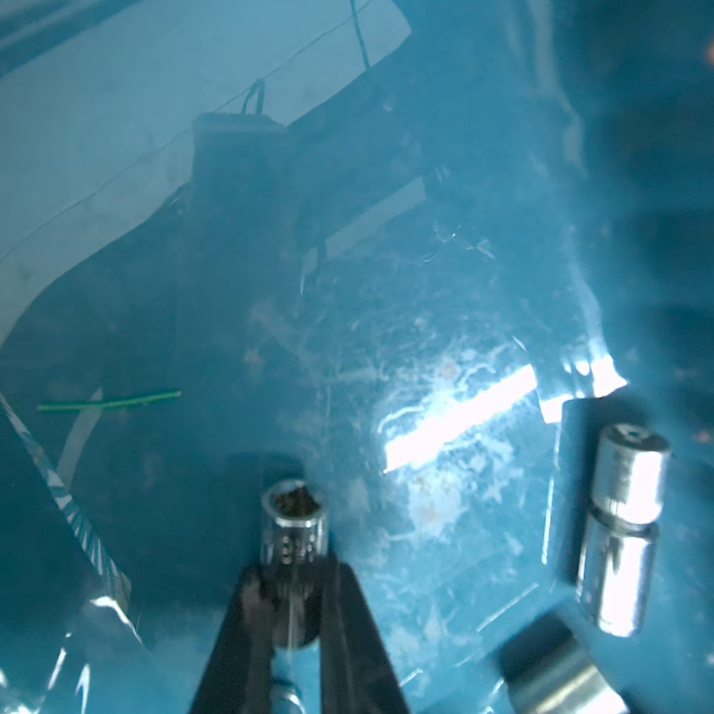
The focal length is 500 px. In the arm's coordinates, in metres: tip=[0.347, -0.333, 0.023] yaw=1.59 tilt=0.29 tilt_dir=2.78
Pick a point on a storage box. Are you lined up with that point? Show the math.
Storage box: at (430, 290)
Spot straight below the gripper: (295, 584)
Error right in the picture ≈ 0.024 m
Error up in the picture ≈ 0.054 m
Picture right, in the arm's axes = (cos(yaw), sin(yaw)) = (cos(1.59), sin(1.59)) = (-0.019, 1.000)
Picture up, in the arm's axes = (-sin(yaw), cos(yaw)) = (-1.000, -0.019)
Move = error right * picture right + error up * picture up = 0.024 * (-0.019, 1.000) + 0.054 * (-1.000, -0.019) = (-0.054, 0.023) m
Target = tip + move = (0.347, -0.333) + (-0.054, 0.023) = (0.293, -0.310) m
Length of the move = sqrt((-0.054)^2 + 0.023^2) = 0.059 m
Lined up (within 0.02 m)? 0.059 >= 0.02, so no
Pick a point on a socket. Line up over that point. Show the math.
Socket: at (294, 528)
Spot straight below the gripper: (295, 584)
Error right in the picture ≈ -0.002 m
Error up in the picture ≈ 0.018 m
Picture right, in the arm's axes = (cos(yaw), sin(yaw)) = (cos(1.59), sin(1.59)) = (-0.019, 1.000)
Picture up, in the arm's axes = (-sin(yaw), cos(yaw)) = (-1.000, -0.019)
Move = error right * picture right + error up * picture up = -0.002 * (-0.019, 1.000) + 0.018 * (-1.000, -0.019) = (-0.018, -0.002) m
Target = tip + move = (0.347, -0.333) + (-0.018, -0.002) = (0.329, -0.335) m
Length of the move = sqrt((-0.018)^2 + (-0.002)^2) = 0.018 m
Lined up before the move (within 0.02 m)? 0.018 < 0.02, so yes
